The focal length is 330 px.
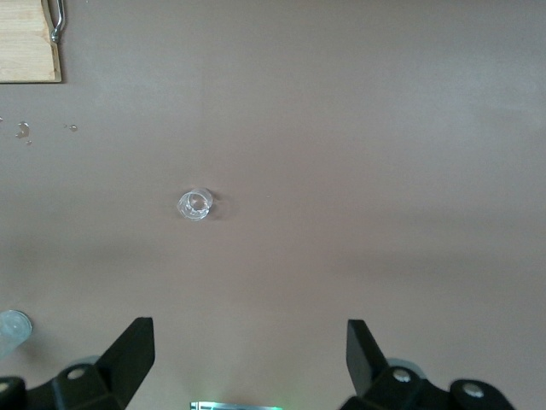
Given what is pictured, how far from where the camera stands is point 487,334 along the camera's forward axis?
2.112ft

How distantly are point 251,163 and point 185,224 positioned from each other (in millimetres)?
166

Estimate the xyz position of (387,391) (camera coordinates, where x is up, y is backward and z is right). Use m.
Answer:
(-0.055, -0.098, 0.033)

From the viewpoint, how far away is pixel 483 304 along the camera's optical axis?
629 mm

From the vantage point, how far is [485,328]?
641mm

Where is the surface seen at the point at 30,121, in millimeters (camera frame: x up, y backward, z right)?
(148, -572, -429)

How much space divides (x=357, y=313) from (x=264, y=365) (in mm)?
218

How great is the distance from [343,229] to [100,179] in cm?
44.9

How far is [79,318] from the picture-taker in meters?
0.658

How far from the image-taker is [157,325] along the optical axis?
25.85 inches

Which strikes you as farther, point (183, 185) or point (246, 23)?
point (183, 185)

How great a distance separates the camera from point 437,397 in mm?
102

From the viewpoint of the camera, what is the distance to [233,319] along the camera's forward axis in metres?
0.649

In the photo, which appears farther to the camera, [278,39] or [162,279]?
[162,279]

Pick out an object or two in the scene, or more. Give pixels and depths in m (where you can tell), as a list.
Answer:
- clear faceted glass cup [196, 205]
- tall olive-green bottle [11, 329]
- wooden cutting board [25, 43]: 0.526 m

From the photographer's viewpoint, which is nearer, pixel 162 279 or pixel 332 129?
pixel 332 129

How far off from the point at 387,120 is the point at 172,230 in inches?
16.85

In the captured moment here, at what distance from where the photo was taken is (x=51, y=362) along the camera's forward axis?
0.683m
